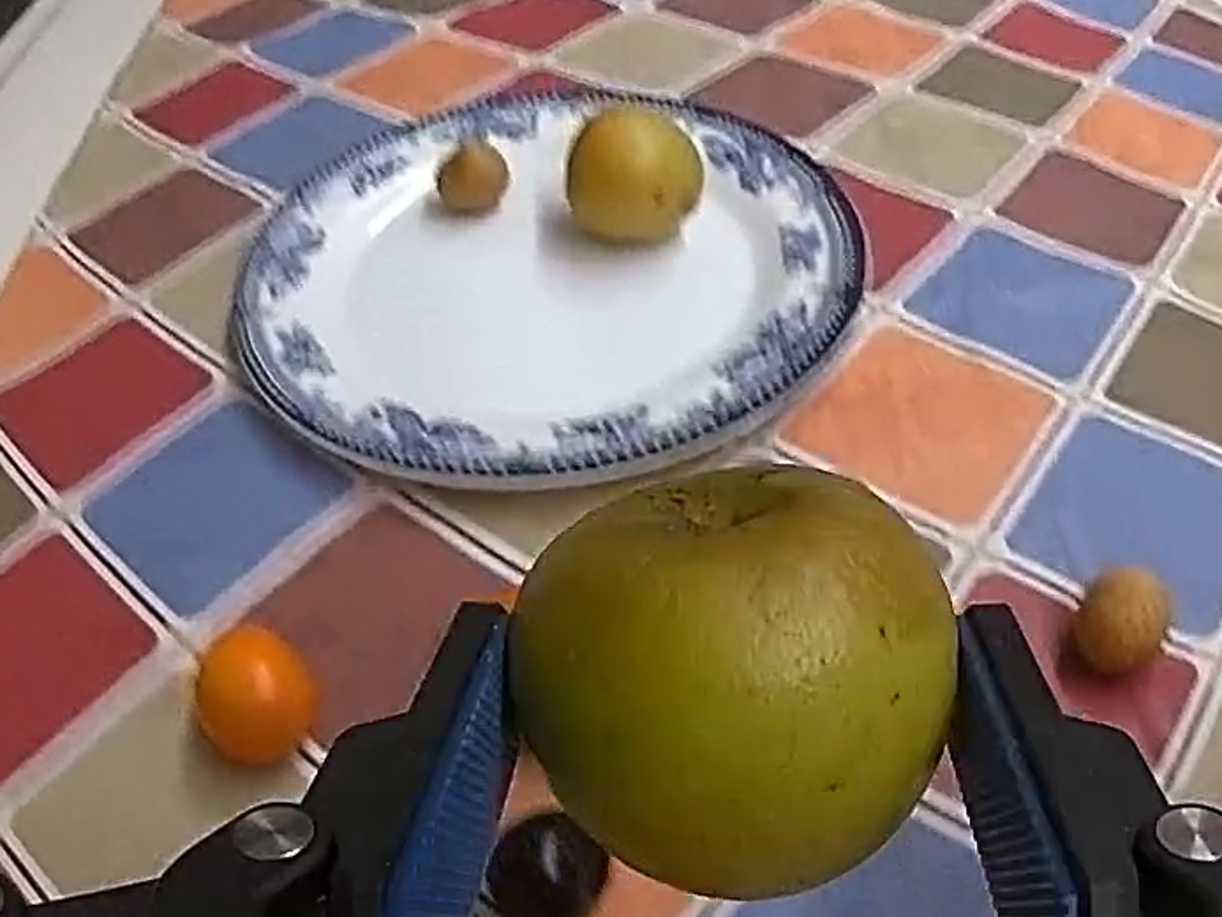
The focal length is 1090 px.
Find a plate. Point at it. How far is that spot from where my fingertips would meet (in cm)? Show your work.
Where the fingertips would meet: pixel (730, 636), depth ≈ 13.1 cm
Plate: pixel (425, 344), depth ≈ 34.6 cm
Forward = object depth − fingertip depth = 34.6 − 13.1 = 21.5 cm
Right of the fingertips ≈ -10.0 cm
Down from the fingertips ≈ -3.8 cm
Straight-line distance = √(forward² + right² + down²) = √(21.5² + (-10.0)² + (-3.8)²) = 24.0 cm
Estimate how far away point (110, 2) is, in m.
0.589
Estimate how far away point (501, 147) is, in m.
0.428
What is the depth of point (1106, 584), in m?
0.258
